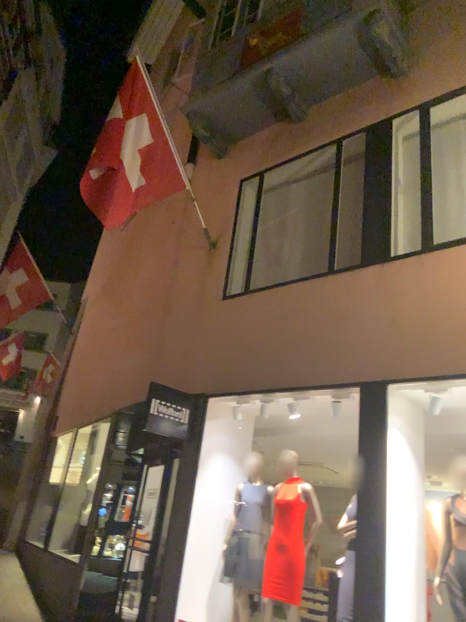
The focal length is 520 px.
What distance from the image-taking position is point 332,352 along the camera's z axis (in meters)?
4.48

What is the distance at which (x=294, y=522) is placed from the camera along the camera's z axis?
4.35 metres

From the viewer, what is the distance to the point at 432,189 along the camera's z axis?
4477 mm

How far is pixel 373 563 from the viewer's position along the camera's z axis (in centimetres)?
358

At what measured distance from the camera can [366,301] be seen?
4.45 m

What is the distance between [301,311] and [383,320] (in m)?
0.85

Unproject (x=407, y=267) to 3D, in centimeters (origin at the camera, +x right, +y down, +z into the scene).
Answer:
(148, -31, 435)

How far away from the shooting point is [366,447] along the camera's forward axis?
13.0 ft

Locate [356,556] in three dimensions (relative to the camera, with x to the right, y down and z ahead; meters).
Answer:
(0.88, 1.78, 3.66)

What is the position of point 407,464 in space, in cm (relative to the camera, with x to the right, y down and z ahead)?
(137, 125, 404)

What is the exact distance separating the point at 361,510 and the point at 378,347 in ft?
4.13

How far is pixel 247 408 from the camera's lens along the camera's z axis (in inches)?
196

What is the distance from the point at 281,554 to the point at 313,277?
247cm

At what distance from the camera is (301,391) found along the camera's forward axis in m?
4.57

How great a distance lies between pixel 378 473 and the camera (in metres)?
3.86
